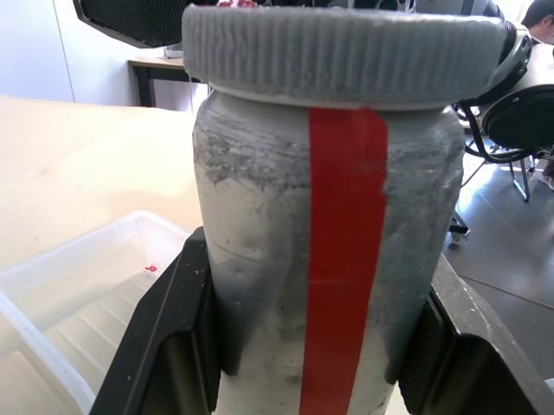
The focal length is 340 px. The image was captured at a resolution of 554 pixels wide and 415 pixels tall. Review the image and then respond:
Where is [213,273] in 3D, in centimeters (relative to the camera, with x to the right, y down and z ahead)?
(-1.2, 1.2, 6.6)

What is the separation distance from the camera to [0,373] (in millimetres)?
180

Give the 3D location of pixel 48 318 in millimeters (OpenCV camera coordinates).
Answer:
(-143, 69, 211)

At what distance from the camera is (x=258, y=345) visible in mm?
63

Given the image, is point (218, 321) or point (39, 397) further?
point (39, 397)

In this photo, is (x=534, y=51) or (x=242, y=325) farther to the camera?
(x=534, y=51)

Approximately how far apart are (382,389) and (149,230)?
25.6cm

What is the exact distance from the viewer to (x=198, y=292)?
0.208ft

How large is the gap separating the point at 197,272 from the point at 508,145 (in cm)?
32.1

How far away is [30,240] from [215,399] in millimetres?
276

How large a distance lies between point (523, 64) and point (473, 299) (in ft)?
0.917

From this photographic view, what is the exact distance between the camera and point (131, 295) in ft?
0.777

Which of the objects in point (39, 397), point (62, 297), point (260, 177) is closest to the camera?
point (260, 177)

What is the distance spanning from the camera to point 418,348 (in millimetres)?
65

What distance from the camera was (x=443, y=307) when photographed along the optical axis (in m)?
0.061

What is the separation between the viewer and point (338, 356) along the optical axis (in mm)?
62

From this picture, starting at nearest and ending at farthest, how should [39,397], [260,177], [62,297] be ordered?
[260,177] < [39,397] < [62,297]

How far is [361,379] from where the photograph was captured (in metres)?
0.066

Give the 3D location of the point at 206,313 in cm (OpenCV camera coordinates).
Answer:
(-1.3, 1.9, 6.3)

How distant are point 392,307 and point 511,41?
0.286m

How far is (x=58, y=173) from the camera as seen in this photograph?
403 millimetres

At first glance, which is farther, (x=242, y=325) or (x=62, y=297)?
(x=62, y=297)
